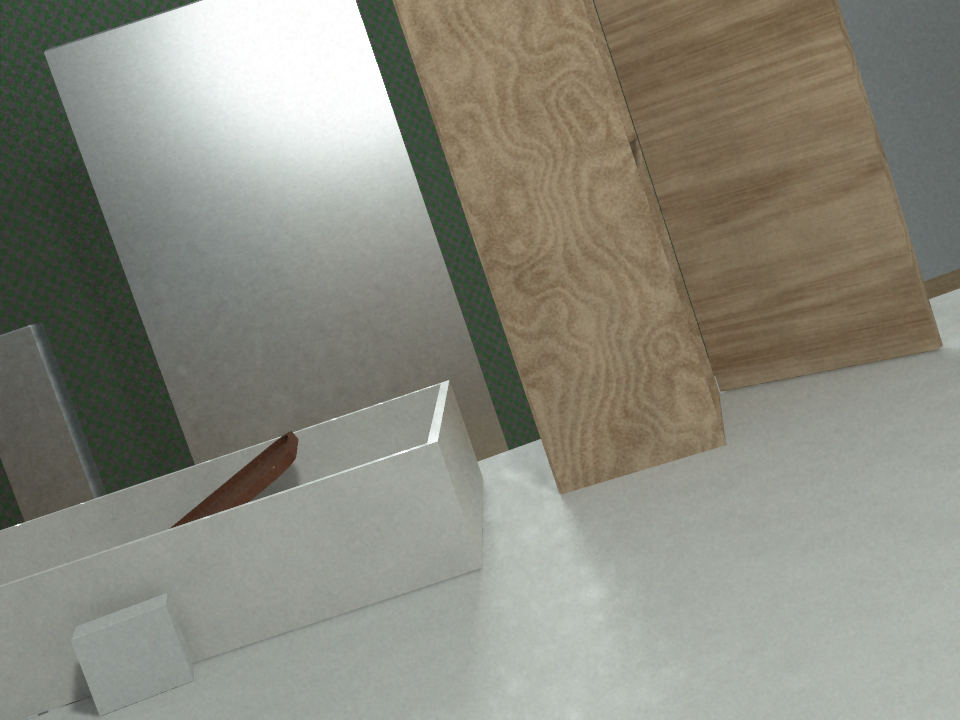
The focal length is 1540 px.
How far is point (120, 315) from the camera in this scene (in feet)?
15.343

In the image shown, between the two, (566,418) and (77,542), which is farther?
(77,542)

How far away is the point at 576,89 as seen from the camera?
1490 millimetres

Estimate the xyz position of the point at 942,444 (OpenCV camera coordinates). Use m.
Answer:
(0.379, 0.069, 1.267)

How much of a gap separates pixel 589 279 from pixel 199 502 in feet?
1.799

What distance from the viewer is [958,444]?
49.24 inches

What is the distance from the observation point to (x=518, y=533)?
1.455 meters

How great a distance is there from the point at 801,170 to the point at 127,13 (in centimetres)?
359.3

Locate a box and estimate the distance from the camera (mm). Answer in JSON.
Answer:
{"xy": [133, 654], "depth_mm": 1313}

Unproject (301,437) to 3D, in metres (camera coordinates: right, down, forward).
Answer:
(-0.202, 0.088, 1.752)

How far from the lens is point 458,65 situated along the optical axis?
59.07 inches

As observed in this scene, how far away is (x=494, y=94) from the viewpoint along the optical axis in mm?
1500

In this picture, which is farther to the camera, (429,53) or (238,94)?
(238,94)

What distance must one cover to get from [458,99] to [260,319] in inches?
80.43

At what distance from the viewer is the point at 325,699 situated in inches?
45.16

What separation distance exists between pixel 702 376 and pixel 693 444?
69 millimetres

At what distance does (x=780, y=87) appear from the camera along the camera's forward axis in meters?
1.640

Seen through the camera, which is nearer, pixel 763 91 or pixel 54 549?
pixel 763 91
